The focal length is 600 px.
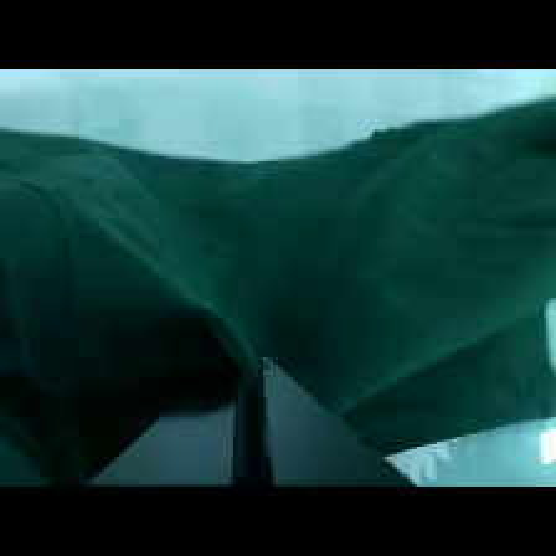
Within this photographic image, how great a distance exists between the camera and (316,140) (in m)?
0.396

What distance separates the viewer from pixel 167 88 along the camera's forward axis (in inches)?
13.12

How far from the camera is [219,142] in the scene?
0.351 meters

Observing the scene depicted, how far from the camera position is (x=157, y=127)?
0.327 metres

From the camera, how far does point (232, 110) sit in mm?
358

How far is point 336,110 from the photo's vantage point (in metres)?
0.410

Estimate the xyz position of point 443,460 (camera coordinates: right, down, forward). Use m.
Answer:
(0.139, 0.131, 0.450)

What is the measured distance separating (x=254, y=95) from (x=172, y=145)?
7.1 centimetres

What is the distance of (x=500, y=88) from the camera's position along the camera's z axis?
53.4cm

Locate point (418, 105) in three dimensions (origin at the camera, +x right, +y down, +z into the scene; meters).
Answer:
(0.123, -0.142, 0.463)

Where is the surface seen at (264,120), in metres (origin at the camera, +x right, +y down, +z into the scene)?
(0.003, -0.104, 0.371)

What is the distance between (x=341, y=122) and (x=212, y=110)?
10.5 centimetres

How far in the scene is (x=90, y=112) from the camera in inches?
12.03

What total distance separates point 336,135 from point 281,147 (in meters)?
0.051

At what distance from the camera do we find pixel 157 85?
330mm

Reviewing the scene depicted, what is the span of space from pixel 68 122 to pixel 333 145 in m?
0.182

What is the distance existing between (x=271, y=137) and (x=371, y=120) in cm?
9.5

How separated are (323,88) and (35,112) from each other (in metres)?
0.197
